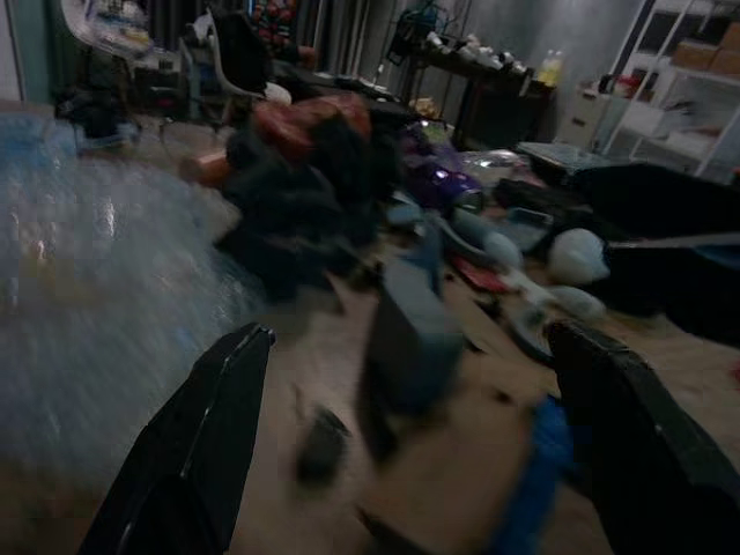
Depth reading at the spot at pixel 316,138? (Unit: millimeters) No need to be exact. Answer in JSON.
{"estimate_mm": 386}
Depth reading at the spot at pixel 515,193? (Unit: millimeters) No need to be exact. Answer in JSON.
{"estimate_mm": 517}
Depth reading at the spot at pixel 715,473? (Unit: millimeters) No need to be exact. Answer in JSON.
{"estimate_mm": 64}
Depth reading at the spot at pixel 319,502? (Unit: millimeters) No need to be exact. Answer in JSON.
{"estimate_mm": 183}
Depth reading at the spot at pixel 327,374? (Unit: millimeters) No need to be exact. Answer in JSON.
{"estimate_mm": 244}
Depth reading at the spot at pixel 438,494? (Unit: millimeters) No need to be exact. Answer in JSON.
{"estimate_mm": 186}
I want to know how far the spot at pixel 120,486 is from the camera. (Unit: millimeters) No need to be exact. Answer in JSON.
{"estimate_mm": 65}
How far do you reckon the spot at pixel 515,193 is from the spot at pixel 319,502? (Unit: millimeters) No need to be exact. Answer in JSON.
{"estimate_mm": 417}
